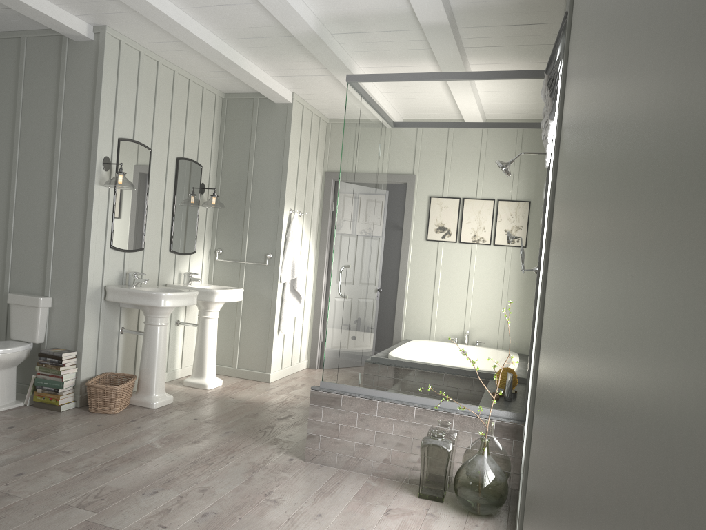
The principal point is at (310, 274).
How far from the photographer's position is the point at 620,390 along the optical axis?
0.25m

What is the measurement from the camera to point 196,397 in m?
5.07

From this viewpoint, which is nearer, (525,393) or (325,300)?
(525,393)

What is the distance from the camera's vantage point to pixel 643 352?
8.3 inches

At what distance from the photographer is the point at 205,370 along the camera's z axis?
5433mm

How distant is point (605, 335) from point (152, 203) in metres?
5.06

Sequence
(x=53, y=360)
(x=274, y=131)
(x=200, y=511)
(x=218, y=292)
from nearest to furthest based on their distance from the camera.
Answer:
(x=200, y=511)
(x=53, y=360)
(x=218, y=292)
(x=274, y=131)

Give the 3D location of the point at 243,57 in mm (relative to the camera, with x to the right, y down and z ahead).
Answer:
(-525, -1714, 4818)

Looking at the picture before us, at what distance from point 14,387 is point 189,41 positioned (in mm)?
2786

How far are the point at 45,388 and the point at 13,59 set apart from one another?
2.53 metres

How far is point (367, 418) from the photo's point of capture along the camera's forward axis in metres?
3.59

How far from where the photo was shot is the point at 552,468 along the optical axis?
0.67 metres

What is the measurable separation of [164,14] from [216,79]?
67.3 inches

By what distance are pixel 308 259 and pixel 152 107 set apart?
7.73ft

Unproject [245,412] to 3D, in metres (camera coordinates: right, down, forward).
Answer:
(-0.51, 1.07, 4.74)

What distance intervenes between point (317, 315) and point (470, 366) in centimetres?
345

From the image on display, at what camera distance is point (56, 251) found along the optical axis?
4.56 metres

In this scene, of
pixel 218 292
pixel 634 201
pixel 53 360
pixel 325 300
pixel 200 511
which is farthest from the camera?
pixel 325 300

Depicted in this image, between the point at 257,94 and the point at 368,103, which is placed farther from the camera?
the point at 257,94

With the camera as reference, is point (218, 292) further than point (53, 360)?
Yes

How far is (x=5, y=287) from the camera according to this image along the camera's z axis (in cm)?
471

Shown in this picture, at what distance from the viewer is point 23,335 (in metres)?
4.52

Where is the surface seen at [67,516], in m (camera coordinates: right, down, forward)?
(-1.09, 1.08, 2.73)
